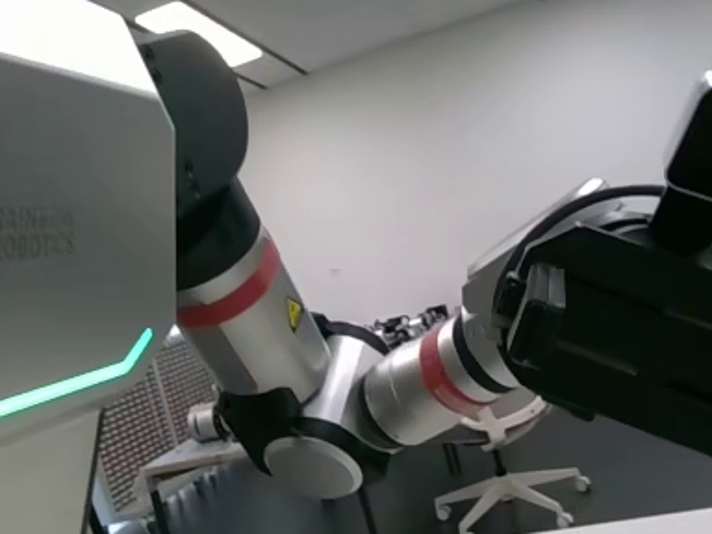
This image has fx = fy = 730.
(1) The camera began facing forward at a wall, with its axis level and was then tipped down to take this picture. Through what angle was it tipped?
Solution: around 0°
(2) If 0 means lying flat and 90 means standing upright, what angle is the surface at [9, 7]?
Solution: around 65°
